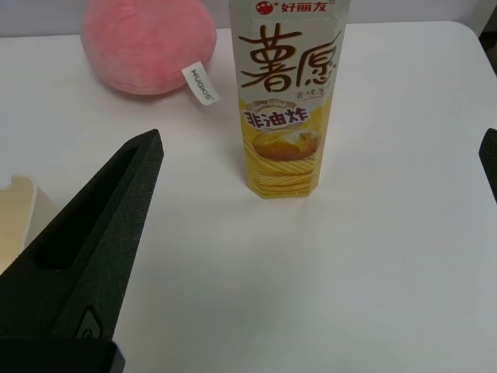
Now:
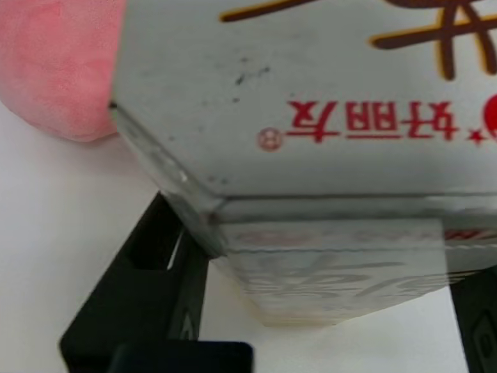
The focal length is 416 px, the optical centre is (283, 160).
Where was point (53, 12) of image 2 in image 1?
[132, 18]
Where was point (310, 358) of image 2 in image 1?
[288, 215]
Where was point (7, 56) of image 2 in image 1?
[107, 44]
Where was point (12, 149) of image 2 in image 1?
[102, 109]
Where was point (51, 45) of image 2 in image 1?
[131, 35]
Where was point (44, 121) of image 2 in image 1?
[126, 80]
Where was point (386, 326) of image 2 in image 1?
[337, 197]
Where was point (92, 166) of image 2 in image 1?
[151, 116]
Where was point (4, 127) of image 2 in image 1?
[96, 98]
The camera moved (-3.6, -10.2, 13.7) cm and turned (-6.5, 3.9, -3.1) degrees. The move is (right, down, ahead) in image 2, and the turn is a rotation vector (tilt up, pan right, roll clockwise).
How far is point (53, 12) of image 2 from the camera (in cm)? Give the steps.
Same point in image 1: (132, 18)
Lens distortion: small
Without the rotation = (132, 18) rotated by (6.5, -3.9, 3.1) degrees = (101, -52)
Parallax in y = -52 - 12 = -64 px
Pixels from centre = -52 - 160 = -212 px
Depth = (focal length * move down - pixels from centre * move ahead) / parallax = (416 * (-10.2) - (-212) * 13.7) / (-64) = (-4243.2 - (-2904.4)) / (-64) = -1338.8 / (-64) = 20.9 cm
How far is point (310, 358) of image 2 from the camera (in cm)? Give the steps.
Same point in image 1: (288, 215)
Lens distortion: small
Without the rotation = (288, 215) rotated by (6.5, -3.9, 3.1) degrees = (258, 167)
Parallax in y = 167 - 358 = -191 px
Pixels from centre = 167 - 160 = 7 px
Depth = (focal length * move down - pixels from centre * move ahead) / parallax = (416 * (-10.2) - 7 * 13.7) / (-191) = (-4243.2 - 95.9) / (-191) = -4339.1 / (-191) = 22.7 cm
